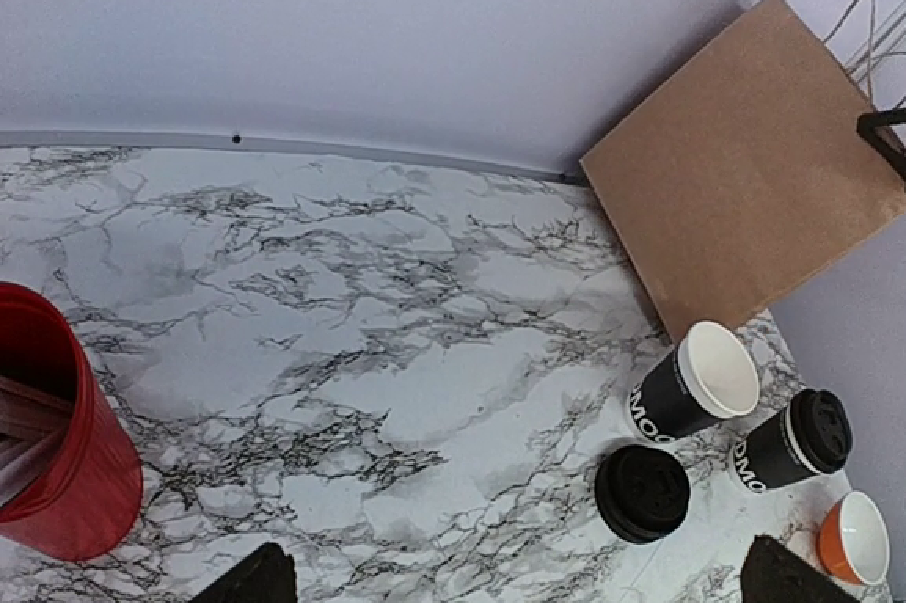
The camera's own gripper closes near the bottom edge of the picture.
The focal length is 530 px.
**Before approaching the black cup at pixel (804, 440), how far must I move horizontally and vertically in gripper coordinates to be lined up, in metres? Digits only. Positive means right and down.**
0.268, 0.208

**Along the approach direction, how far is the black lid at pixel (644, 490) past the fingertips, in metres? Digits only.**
0.251

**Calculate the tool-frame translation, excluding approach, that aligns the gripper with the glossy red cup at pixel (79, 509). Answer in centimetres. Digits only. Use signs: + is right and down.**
-20.4, 7.6

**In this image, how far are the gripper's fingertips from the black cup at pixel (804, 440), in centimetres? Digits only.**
43.6

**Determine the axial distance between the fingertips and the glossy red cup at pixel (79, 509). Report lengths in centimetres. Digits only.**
5.8

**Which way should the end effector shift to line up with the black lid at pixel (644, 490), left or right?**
right

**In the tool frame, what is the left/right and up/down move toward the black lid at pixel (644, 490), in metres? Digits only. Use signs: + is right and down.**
0.109, 0.231

